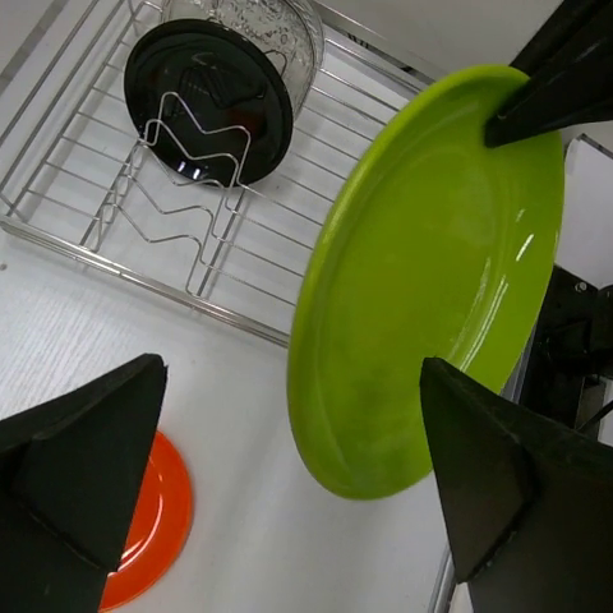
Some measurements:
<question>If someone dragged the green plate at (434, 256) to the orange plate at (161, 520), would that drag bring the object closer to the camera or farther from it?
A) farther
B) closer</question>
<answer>A) farther</answer>
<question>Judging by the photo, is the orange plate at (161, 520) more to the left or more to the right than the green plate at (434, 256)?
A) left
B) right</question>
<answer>A) left</answer>
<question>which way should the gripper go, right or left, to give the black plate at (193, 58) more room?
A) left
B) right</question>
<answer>B) right</answer>
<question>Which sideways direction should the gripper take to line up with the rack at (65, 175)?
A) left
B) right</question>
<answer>A) left</answer>
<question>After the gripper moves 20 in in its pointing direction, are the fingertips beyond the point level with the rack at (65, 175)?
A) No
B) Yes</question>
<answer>B) Yes</answer>
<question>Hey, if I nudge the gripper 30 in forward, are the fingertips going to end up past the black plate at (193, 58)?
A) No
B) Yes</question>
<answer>B) Yes</answer>
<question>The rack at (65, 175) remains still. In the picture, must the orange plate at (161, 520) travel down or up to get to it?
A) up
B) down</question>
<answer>A) up</answer>
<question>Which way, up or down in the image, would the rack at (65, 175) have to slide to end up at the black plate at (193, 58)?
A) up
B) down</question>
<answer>A) up</answer>
